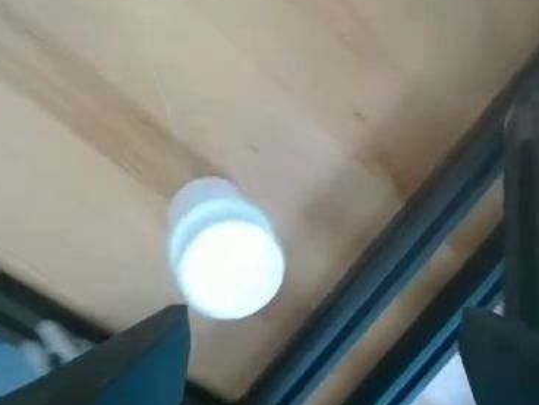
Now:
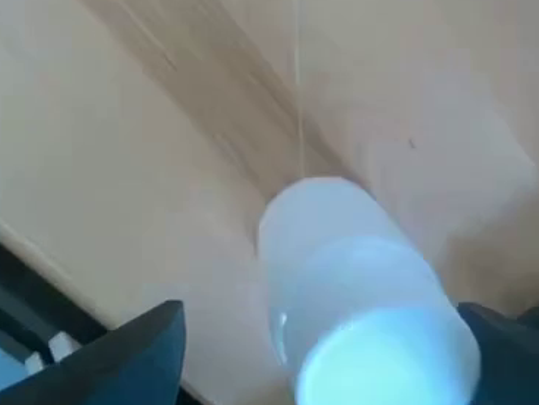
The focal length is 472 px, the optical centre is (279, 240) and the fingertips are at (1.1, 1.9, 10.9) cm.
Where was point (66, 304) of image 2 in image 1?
[47, 300]
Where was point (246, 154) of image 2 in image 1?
[146, 170]
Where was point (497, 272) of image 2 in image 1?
[341, 221]
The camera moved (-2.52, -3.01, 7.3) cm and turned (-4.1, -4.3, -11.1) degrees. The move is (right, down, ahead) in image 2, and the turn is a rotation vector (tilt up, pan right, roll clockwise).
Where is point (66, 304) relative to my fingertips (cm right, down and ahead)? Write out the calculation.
Match in image 1: (47, 300)
Lens distortion: small
With the camera's turn undone = (47, 300) rotated by (4.1, 4.3, 11.1) degrees = (86, 224)
Disparity in y = 224 - 304 = -80 px
Pixels from centre = 224 - 240 = -16 px
Depth = (focal length * move down - pixels from centre * move ahead) / disparity = (472 * (-3.01) - (-16) * 7.3) / (-80) = (-1420.72 - (-116.8)) / (-80) = -1303.92 / (-80) = 16.3 cm
Right of the camera = (x - centre x) * depth / focal length = (66 - 279) * 16.3 / 472 = -7.4 cm
Down from the camera = (y - centre y) * depth / focal length = (304 - 240) * 16.3 / 472 = 2.2 cm
Offset = (right, down, depth) - fingertips = (-7.4, 2.2, 16.3) - (1.1, 1.9, 10.9) = (-8.5, 0.3, 5.4) cm
Is that point where the fingertips would close? no
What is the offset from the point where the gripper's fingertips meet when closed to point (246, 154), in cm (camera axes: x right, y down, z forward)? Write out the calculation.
Match in image 1: (146, 170)
Lens distortion: small
With the camera's turn undone = (146, 170) rotated by (4.1, 4.3, 11.1) degrees = (201, 116)
Disparity in x = 201 - 246 = -45 px
Pixels from centre = 201 - 279 = -78 px
Depth = (focal length * move right - pixels from centre * move ahead) / disparity = (472 * (-2.52) - (-78) * 7.3) / (-45) = (-1189.44 - (-569.4)) / (-45) = -620.04 / (-45) = 13.8 cm
Right of the camera = (x - centre x) * depth / focal length = (246 - 279) * 13.8 / 472 = -1.0 cm
Down from the camera = (y - centre y) * depth / focal length = (154 - 240) * 13.8 / 472 = -2.5 cm
Offset = (right, down, depth) - fingertips = (-1.0, -2.5, 13.8) - (1.1, 1.9, 10.9) = (-2.1, -4.4, 2.9) cm
Is that point where the fingertips would close? no
